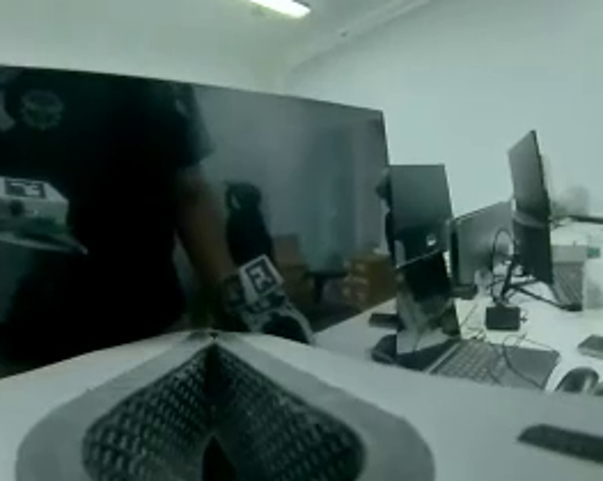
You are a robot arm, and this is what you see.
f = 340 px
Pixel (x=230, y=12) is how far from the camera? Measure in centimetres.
approx. 337.1 centimetres
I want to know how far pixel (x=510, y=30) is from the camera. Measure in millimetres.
approx. 2719 millimetres
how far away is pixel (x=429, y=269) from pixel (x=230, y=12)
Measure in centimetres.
approx. 387.0 centimetres
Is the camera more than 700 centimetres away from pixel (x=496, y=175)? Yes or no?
no
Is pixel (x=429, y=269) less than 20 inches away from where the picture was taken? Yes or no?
no
